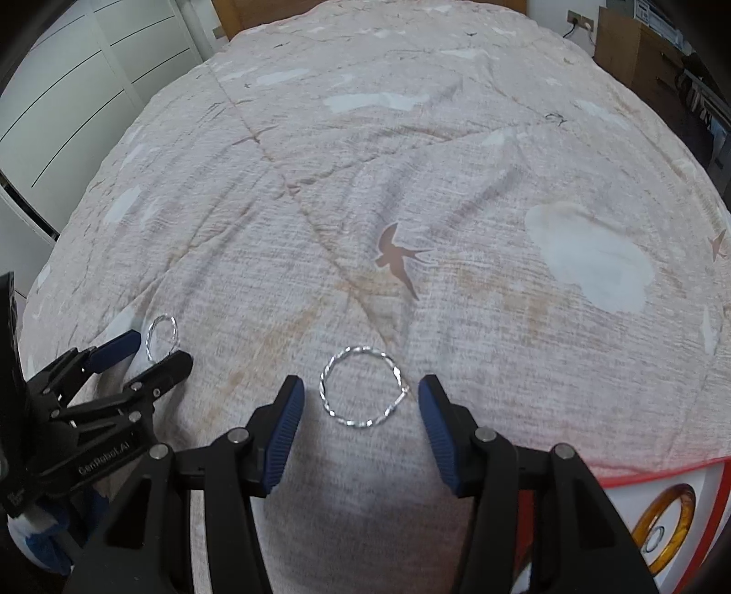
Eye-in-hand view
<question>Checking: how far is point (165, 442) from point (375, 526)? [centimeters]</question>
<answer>13 cm</answer>
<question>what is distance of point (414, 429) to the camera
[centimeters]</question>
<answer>12 cm</answer>
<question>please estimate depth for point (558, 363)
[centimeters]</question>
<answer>11 cm</answer>
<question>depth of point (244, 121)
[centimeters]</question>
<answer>29 cm</answer>
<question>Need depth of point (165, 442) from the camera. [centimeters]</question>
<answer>13 cm</answer>
